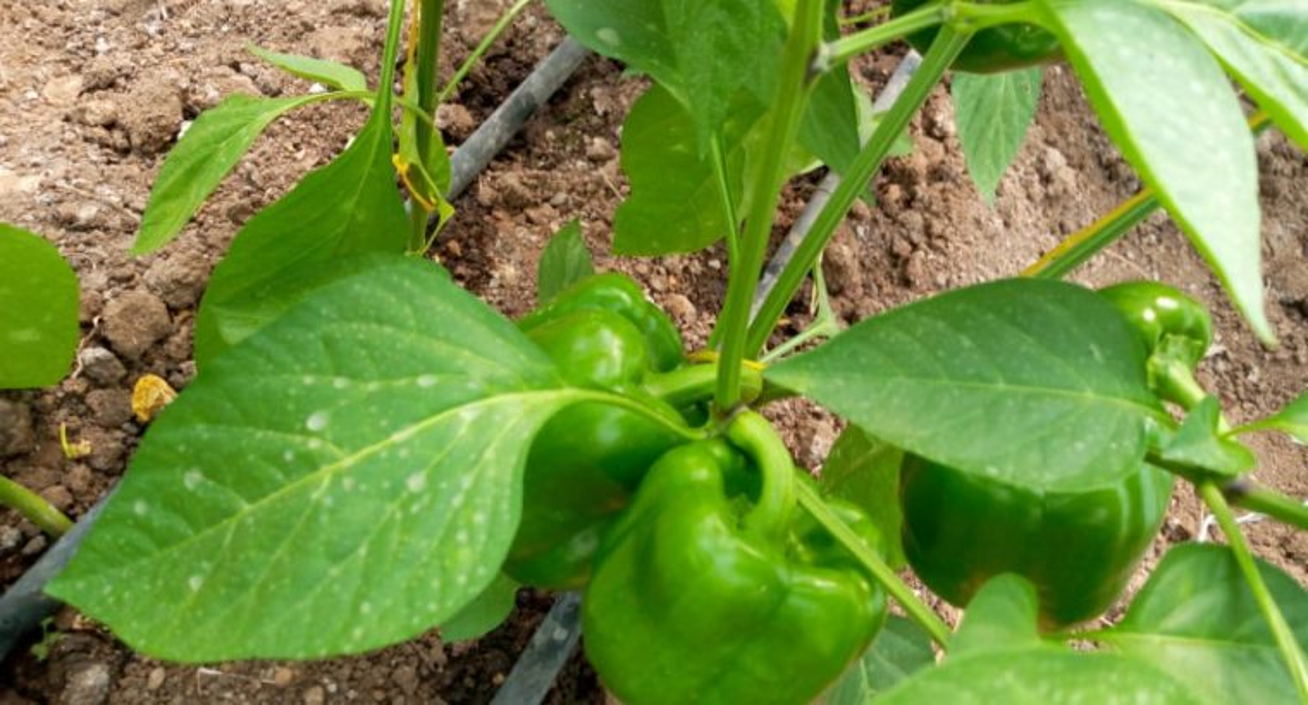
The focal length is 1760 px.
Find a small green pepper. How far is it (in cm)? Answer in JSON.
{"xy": [584, 446], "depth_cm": 48.2}
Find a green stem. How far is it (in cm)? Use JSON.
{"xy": [856, 181], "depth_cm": 49.1}
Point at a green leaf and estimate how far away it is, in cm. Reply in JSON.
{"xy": [322, 478], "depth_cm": 40.6}
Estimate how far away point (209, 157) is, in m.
0.55
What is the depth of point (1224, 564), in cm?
44.7
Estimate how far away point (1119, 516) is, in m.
0.50
